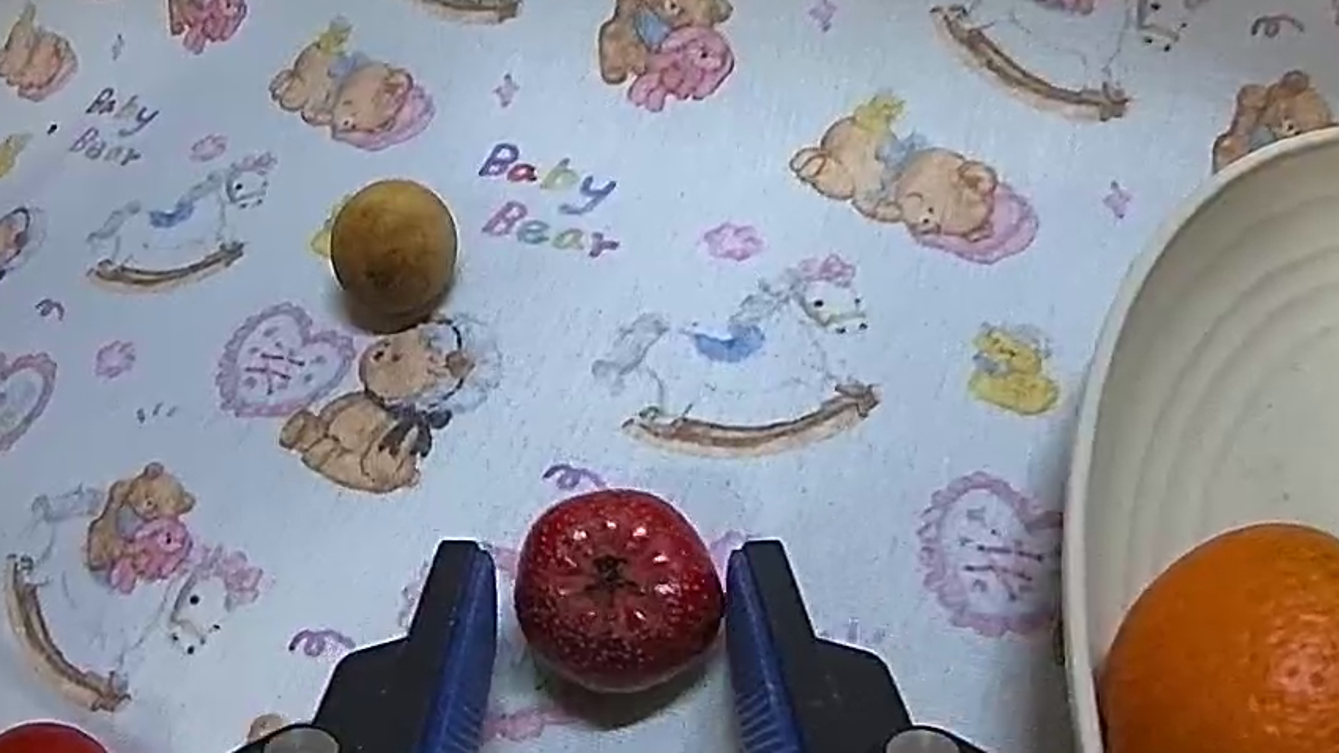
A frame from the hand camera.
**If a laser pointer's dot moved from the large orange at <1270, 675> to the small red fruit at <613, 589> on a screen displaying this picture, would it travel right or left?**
Left

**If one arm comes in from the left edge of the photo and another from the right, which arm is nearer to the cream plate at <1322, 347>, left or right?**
Right

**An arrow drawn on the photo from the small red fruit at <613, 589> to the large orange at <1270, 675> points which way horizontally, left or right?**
Right

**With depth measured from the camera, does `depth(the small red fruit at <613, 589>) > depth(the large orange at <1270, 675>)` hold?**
Yes

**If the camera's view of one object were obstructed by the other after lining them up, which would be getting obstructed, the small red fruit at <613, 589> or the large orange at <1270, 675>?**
The small red fruit

